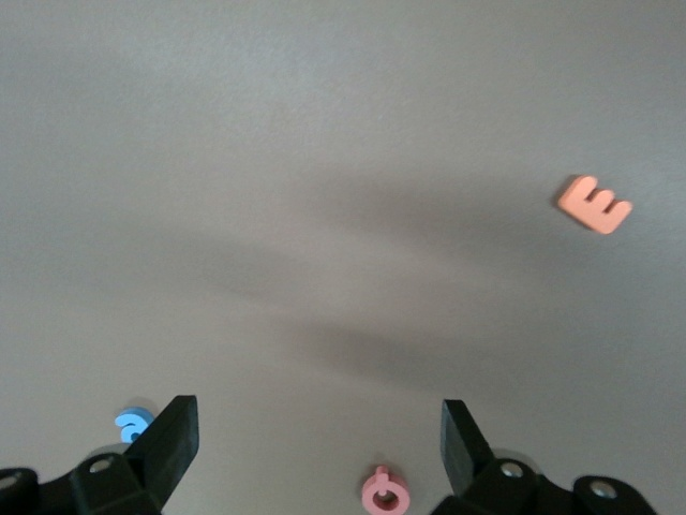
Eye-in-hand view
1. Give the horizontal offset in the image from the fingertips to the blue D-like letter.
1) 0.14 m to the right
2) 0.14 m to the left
2) 0.14 m to the left
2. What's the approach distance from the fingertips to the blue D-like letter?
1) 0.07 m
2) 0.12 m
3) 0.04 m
2) 0.12 m
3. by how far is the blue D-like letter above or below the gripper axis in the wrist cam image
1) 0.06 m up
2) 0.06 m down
2) 0.06 m down
